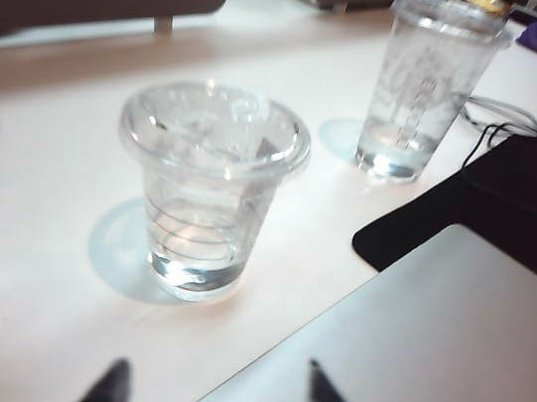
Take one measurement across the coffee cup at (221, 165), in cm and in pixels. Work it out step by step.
True size ≈ 10.9 cm
Opposite edges: (202, 82), (245, 265)
Size in pixels = √((245 - 202)² + (265 - 82)²) = 188 px
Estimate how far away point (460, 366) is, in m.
0.241
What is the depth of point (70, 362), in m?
0.225
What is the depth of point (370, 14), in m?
0.927
